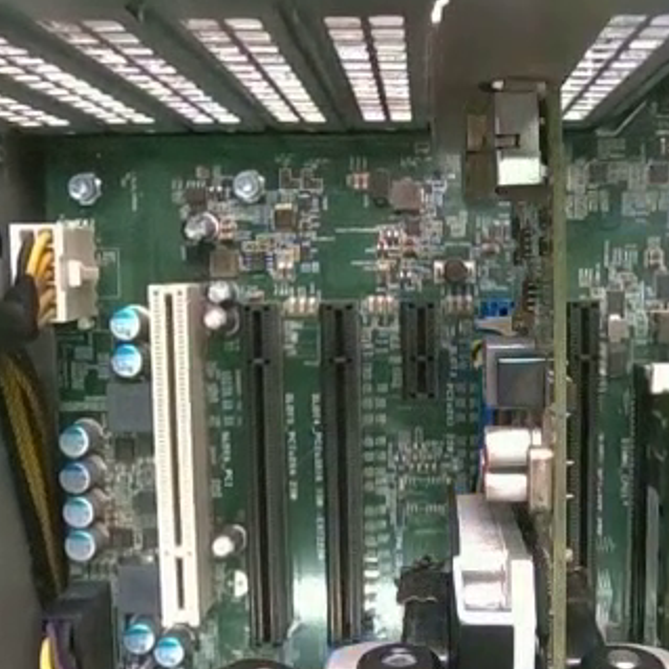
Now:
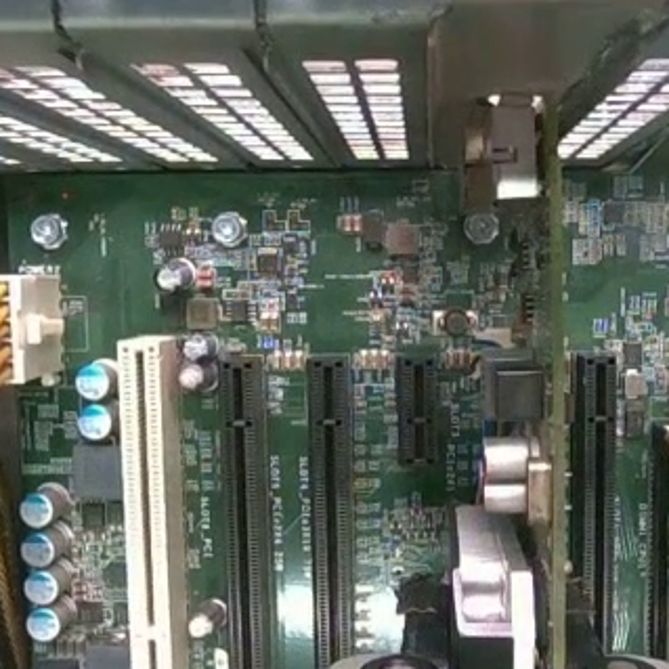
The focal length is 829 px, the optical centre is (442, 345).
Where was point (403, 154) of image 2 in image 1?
[407, 115]
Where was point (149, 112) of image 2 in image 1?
[189, 68]
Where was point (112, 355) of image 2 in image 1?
[142, 300]
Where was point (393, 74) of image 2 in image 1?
[399, 30]
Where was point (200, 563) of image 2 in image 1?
[221, 492]
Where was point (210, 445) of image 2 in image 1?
[231, 384]
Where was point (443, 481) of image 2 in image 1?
[443, 416]
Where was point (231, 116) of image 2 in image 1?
[258, 73]
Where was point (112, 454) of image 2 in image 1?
[142, 391]
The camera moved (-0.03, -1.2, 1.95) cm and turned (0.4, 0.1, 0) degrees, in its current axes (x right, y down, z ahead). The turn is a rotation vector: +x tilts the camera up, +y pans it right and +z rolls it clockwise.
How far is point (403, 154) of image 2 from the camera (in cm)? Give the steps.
In image 1: (407, 115)
Lens distortion: small
With the camera's turn undone = (407, 115) rotated by (-0.4, -0.1, 0) degrees = (406, 121)
Disparity in y = 121 - 154 = -33 px
Pixels from centre = 121 - 345 = -224 px
Depth = (focal length * move down - pixels from centre * move ahead) / disparity = (829 * (-1.2) - (-224) * 1.95) / (-33) = (-994.8 - (-436.8)) / (-33) = -558 / (-33) = 16.9 cm
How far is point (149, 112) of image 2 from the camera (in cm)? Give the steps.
In image 1: (189, 68)
Lens distortion: small
With the camera's turn undone = (189, 68) rotated by (-0.4, -0.1, 0) degrees = (188, 74)
Disparity in x = 188 - 149 = 39 px
Pixels from centre = 188 - 442 = -254 px
Depth = (focal length * move right - pixels from centre * move ahead) / disparity = (829 * (-0.03) - (-254) * 1.95) / 39 = (-24.87 - (-495.3)) / 39 = 470.43 / 39 = 12.1 cm
